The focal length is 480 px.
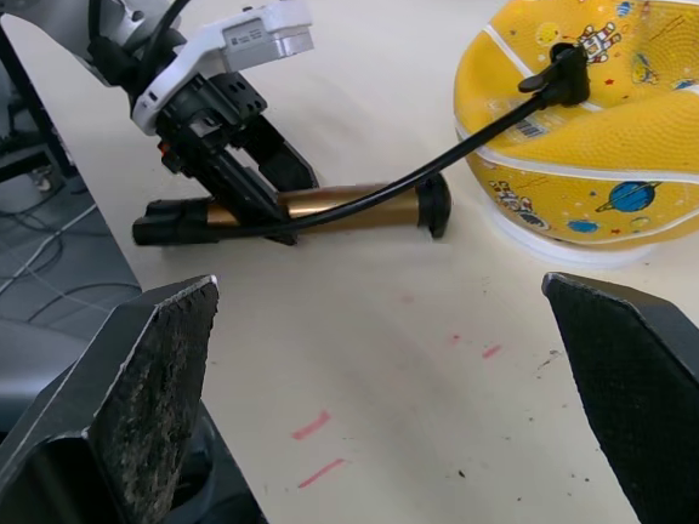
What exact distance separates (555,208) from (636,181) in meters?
0.039

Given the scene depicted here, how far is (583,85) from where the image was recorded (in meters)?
0.249

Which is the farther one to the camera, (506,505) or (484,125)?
(484,125)

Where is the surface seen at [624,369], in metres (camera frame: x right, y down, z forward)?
(0.044, 0.017, 0.077)

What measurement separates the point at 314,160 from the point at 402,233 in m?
0.102

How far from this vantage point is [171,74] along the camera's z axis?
0.247 meters

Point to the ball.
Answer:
(603, 107)

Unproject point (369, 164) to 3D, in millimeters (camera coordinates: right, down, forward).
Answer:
(15, -73, 359)

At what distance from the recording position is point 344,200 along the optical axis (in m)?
0.288

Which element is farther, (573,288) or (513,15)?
(513,15)

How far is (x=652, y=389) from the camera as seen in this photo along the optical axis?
0.070 m

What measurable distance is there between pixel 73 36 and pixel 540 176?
26.0cm

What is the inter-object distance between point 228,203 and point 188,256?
0.163 feet

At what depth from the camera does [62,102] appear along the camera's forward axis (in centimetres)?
44.6

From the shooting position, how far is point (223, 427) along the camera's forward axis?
222mm

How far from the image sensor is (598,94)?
0.848 ft

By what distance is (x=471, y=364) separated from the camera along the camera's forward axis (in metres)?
0.241

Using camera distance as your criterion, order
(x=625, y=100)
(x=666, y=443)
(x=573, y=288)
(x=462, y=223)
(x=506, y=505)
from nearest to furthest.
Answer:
(x=666, y=443), (x=573, y=288), (x=506, y=505), (x=625, y=100), (x=462, y=223)
